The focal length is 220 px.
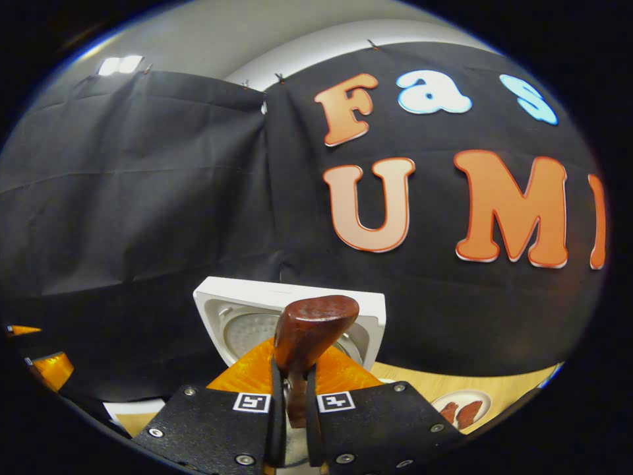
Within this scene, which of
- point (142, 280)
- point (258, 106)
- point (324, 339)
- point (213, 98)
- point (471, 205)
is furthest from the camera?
point (258, 106)

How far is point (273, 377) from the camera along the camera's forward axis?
0.08 m

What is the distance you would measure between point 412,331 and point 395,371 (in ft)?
0.51

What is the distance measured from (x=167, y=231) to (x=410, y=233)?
2.623 ft

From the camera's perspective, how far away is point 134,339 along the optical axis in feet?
1.58

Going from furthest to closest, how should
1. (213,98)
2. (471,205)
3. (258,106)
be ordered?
(258,106) → (213,98) → (471,205)

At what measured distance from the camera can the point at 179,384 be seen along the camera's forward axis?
22.48 inches

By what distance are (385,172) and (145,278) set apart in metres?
0.94

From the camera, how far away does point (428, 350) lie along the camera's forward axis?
1.674 feet

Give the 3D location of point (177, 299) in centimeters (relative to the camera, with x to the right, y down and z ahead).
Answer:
(-57.9, 29.8, 71.6)

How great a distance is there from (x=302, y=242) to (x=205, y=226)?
1.297 feet

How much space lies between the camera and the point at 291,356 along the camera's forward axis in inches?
3.35

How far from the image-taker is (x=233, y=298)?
20.1 cm

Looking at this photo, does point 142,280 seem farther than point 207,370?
No

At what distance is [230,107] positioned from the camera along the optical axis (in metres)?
0.79

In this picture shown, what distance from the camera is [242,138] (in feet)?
2.75

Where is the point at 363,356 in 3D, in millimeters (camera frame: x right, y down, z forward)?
(56, 146, 193)

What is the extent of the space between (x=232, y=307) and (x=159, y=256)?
0.62 metres

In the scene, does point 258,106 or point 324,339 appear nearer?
point 324,339

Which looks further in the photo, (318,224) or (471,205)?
(318,224)

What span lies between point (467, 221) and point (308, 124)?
66.9 centimetres

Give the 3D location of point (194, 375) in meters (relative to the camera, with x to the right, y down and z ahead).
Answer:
(-0.545, 0.739, 0.663)

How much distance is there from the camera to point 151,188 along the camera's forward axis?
55.0 centimetres
